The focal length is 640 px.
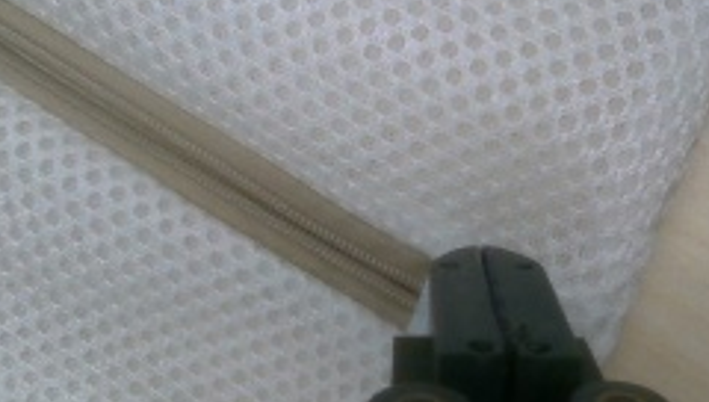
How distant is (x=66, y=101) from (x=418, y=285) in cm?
8.5

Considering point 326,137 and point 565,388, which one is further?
point 326,137

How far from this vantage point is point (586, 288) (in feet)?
0.323

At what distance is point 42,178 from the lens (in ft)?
0.429

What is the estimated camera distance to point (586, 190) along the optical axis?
0.103m

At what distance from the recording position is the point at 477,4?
11.4cm

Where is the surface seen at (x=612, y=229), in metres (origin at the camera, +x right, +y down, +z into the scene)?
(0.042, 0.004, 0.100)

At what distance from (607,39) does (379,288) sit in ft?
0.185

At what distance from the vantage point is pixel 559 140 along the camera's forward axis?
105 millimetres

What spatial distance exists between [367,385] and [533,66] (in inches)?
2.34

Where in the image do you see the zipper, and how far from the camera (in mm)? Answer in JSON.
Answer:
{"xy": [122, 113], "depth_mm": 133}

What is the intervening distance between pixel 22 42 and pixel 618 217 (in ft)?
0.392

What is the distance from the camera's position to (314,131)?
117 mm

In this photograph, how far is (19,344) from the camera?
129mm

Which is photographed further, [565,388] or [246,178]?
[246,178]

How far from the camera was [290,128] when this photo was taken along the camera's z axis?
0.381ft

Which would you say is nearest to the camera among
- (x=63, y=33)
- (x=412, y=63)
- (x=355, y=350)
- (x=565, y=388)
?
(x=565, y=388)

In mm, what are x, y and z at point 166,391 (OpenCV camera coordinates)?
(-34, 35, 120)
